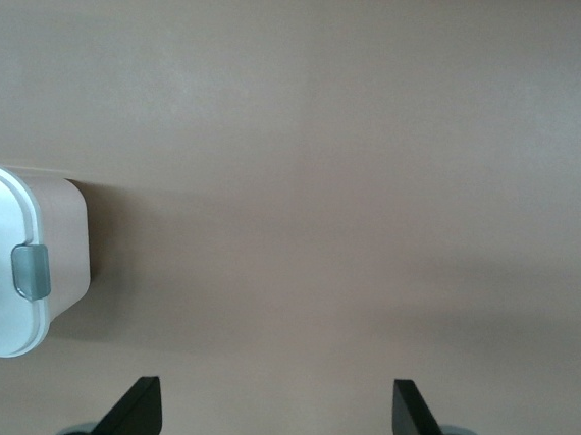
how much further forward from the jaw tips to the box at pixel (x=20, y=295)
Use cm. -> 28.3 centimeters
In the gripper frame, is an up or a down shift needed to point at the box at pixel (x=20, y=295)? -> down
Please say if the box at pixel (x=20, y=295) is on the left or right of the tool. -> left
